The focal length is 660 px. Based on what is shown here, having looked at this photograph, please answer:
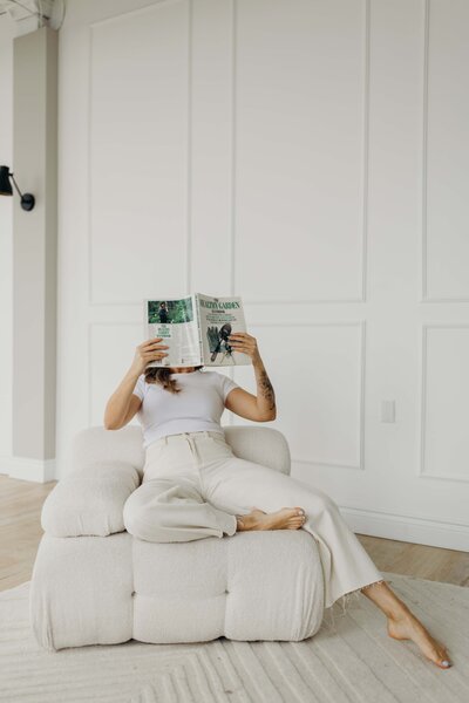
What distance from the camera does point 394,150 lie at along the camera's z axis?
10.1 ft

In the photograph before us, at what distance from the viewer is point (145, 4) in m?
3.83

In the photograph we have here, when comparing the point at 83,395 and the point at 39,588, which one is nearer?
the point at 39,588

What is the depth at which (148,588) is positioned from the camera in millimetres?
1905

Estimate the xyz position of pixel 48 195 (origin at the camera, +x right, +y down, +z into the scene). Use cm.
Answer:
(-118, -100, 420)

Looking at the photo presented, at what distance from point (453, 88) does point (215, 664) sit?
2529 mm

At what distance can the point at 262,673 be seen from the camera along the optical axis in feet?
5.92

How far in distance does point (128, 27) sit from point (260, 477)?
3.02 meters

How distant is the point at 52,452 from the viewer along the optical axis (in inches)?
167

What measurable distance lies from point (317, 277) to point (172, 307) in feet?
3.90

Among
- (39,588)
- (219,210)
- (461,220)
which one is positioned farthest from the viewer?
(219,210)

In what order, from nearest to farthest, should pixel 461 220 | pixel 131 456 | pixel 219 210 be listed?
pixel 131 456 < pixel 461 220 < pixel 219 210

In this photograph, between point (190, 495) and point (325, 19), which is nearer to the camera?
point (190, 495)

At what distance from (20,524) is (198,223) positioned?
184 cm

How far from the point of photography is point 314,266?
3.30 m

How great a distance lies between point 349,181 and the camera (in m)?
3.20

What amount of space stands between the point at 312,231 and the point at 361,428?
1.01 meters

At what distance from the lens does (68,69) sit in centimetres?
420

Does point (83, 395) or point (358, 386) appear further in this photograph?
point (83, 395)

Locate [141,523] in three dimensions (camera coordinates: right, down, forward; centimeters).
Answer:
(-27, 49, 189)

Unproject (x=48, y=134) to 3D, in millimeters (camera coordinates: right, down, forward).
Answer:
(-1177, -1378, 4180)

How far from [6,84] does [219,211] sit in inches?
77.5

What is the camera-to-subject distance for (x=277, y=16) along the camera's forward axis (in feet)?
11.1
